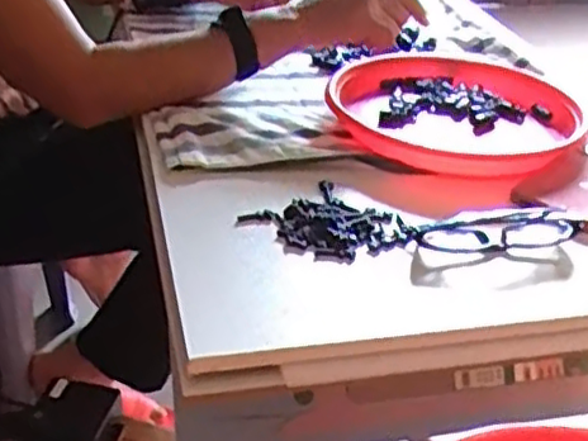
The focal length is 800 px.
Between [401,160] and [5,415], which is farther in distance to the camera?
[5,415]

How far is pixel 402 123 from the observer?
0.810 metres

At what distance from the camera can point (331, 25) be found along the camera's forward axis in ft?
2.856

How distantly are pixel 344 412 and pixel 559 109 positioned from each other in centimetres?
41.0

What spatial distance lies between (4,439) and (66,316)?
0.445 m

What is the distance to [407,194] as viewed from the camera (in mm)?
688

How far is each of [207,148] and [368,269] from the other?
0.701ft

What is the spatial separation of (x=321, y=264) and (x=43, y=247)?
43.0 centimetres

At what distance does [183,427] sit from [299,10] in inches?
17.65

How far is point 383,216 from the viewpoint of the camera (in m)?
0.646

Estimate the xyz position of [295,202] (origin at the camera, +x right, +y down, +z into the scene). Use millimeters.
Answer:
(2, -15, 649)

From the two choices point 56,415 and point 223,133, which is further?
point 56,415

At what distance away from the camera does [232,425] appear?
1.986 ft

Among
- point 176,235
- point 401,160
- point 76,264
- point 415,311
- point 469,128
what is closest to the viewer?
point 415,311

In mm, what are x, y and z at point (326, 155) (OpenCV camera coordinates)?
(29, -59, 725)

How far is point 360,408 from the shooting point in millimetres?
630

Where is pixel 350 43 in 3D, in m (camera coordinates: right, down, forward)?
(0.064, -0.201, 0.909)

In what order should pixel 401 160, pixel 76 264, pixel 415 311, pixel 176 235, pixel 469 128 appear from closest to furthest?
pixel 415 311, pixel 176 235, pixel 401 160, pixel 469 128, pixel 76 264

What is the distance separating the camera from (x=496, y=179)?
2.292 feet

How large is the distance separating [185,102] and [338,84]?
0.535ft

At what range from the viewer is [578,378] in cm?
69.1

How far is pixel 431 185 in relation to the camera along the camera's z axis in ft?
2.265
